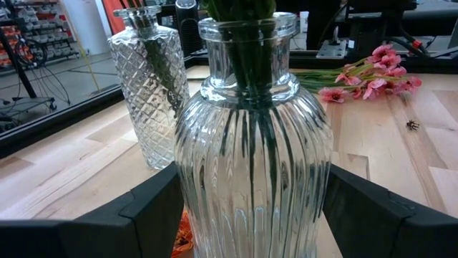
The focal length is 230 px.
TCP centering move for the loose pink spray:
17.5 cm right, then 1.9 cm up.
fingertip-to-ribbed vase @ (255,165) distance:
3.7 cm.
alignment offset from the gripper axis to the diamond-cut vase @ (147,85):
7.6 cm left, then 2.7 cm up.
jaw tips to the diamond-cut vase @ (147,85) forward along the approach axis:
8.5 cm.
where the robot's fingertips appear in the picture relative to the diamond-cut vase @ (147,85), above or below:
Below.
